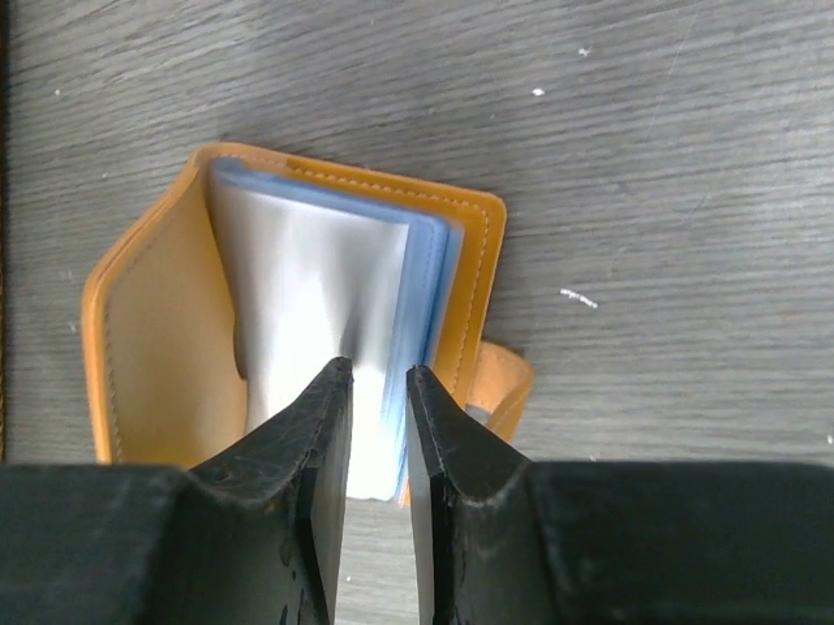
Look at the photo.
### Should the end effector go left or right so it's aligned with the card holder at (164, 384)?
From what I can see, left.

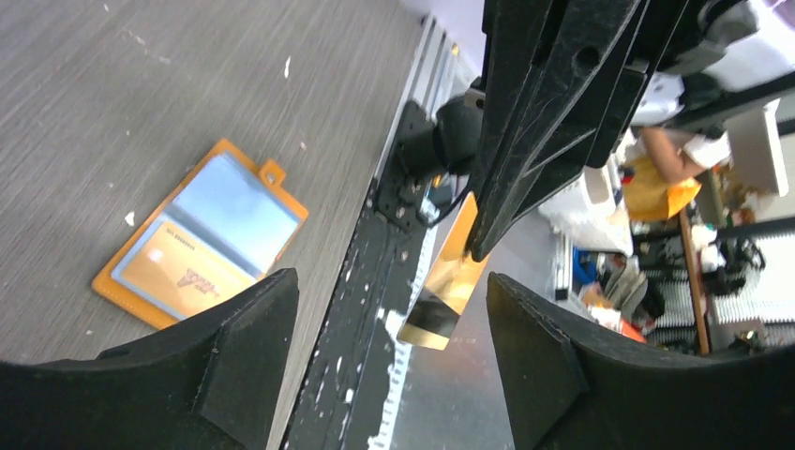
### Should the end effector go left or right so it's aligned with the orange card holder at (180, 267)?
From what I can see, left.

